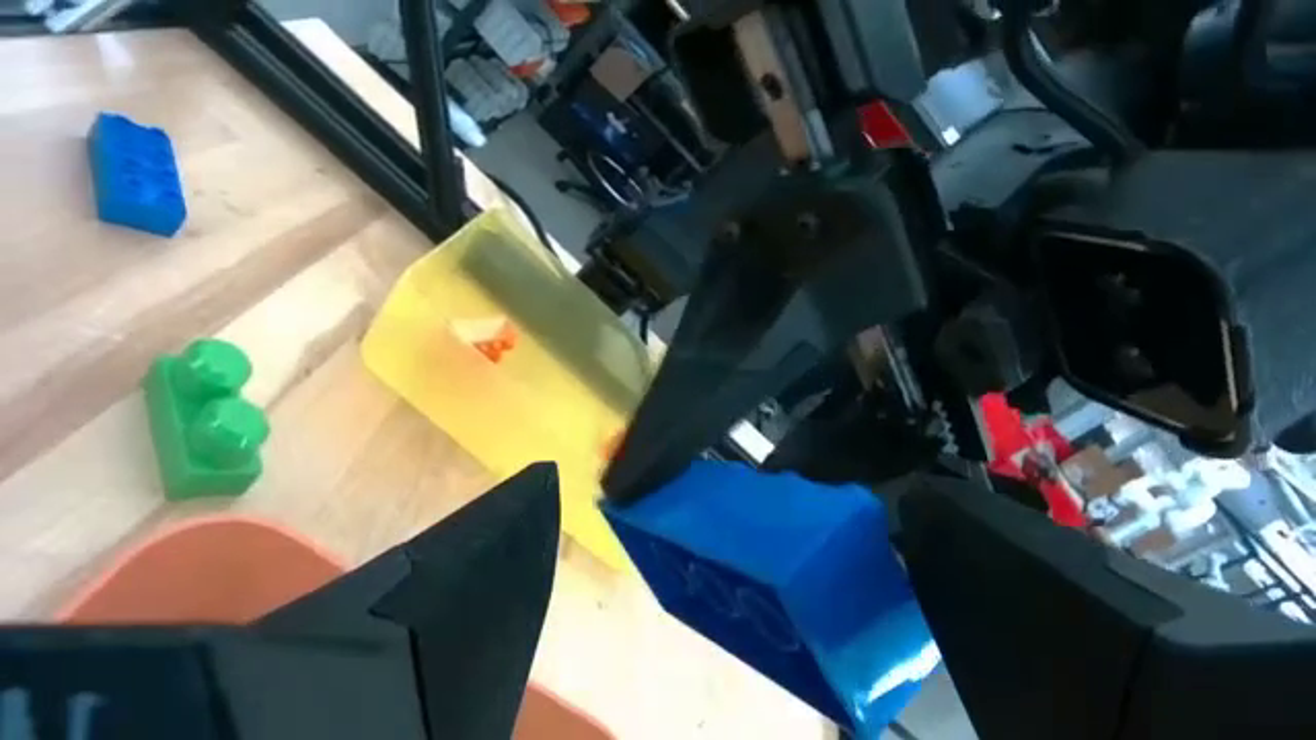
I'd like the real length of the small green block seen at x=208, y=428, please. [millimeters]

That's around 65 mm.

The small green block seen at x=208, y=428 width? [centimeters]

Around 4.5 cm across.

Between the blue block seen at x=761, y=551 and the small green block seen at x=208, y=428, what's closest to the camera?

Closer: the blue block

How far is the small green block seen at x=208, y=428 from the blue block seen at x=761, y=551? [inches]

It's about 10.4 in.

